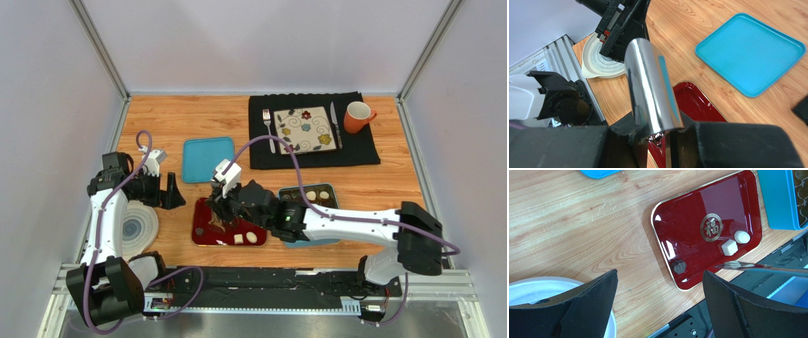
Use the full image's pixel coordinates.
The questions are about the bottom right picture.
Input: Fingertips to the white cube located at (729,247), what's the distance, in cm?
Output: 21.5 centimetres.
